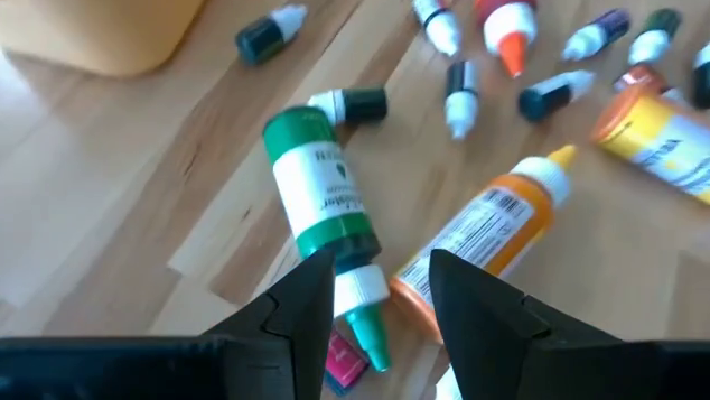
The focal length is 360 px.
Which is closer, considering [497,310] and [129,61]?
[497,310]

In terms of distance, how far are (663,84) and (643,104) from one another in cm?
4.7

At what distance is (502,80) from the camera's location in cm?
23.0

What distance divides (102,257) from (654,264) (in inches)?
11.22

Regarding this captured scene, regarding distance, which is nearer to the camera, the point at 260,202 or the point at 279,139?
the point at 279,139

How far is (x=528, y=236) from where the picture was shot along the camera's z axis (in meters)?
0.161

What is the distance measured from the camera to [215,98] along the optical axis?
21.4 cm

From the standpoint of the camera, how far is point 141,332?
166 millimetres

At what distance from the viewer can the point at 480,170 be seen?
0.206m

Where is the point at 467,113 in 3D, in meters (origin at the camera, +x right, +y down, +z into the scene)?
(0.062, -0.047, 0.200)

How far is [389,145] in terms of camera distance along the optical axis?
0.684ft

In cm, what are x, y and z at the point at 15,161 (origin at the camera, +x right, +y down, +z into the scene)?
(-18.1, -2.0, 19.3)

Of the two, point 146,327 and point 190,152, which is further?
point 190,152

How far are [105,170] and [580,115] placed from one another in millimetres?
278

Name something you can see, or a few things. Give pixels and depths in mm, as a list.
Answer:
- green bottle [321, 194]: 159 mm

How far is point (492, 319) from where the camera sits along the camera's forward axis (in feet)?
0.231

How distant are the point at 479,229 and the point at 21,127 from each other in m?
0.248

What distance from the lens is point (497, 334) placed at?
0.224 feet
